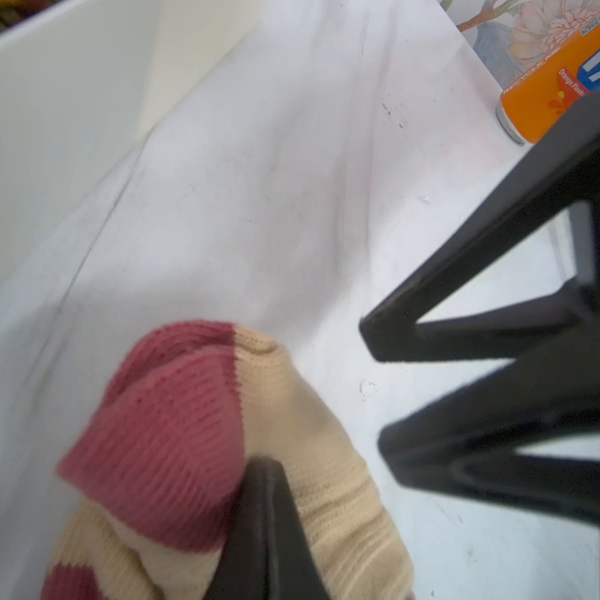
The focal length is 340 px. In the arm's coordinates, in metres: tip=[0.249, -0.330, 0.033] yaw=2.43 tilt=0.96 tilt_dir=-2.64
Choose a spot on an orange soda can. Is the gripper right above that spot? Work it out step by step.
Orange soda can: pixel (559, 73)
Where the gripper would land: (225, 479)
Error right in the image ≈ 0.299 m
Error up in the image ≈ 0.310 m
Image right, in the arm's axes = (cos(yaw), sin(yaw)) = (cos(2.43), sin(2.43)) = (-0.757, 0.653)
Image up, in the arm's axes = (-sin(yaw), cos(yaw)) = (-0.653, -0.757)
Move = error right × image right + error up × image up = 0.299 × (-0.757, 0.653) + 0.310 × (-0.653, -0.757) = (-0.429, -0.039) m
Target = tip + move = (0.249, -0.330) + (-0.429, -0.039) = (-0.180, -0.369) m
Length of the move = √((-0.429)² + (-0.039)²) = 0.431 m
Lined up (within 0.02 m)? 0.431 ≥ 0.02, so no
